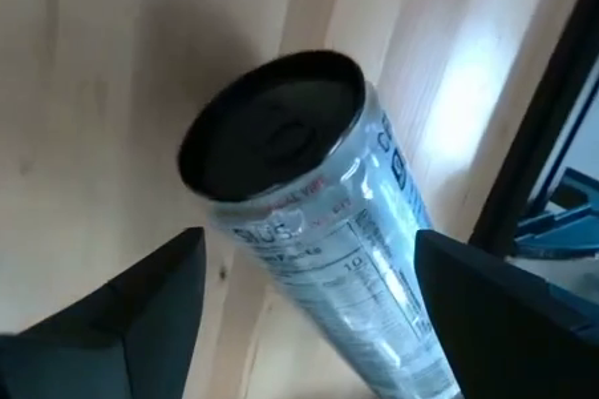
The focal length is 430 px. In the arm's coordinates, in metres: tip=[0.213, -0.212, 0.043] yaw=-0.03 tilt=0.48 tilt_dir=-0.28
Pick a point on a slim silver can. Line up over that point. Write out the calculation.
Slim silver can: at (327, 238)
Spot straight below the gripper: (322, 247)
Gap right in the image ≈ -0.003 m
Gap up in the image ≈ 0.007 m
Image right, in the arm's axes = (cos(yaw), sin(yaw)) = (cos(-0.03), sin(-0.03)) = (1.000, -0.030)
Image up, in the arm's axes = (-sin(yaw), cos(yaw)) = (0.030, 1.000)
Move = gap right · image right + gap up · image up = -0.003 · (1.000, -0.030) + 0.007 · (0.030, 1.000) = (-0.003, 0.007) m
Goal = tip + move = (0.213, -0.212) + (-0.003, 0.007) = (0.210, -0.205) m
Distance to move = √((-0.003)² + 0.007²) = 0.008 m
Lined up before moving (within 0.02 m)? 0.008 < 0.02, so yes
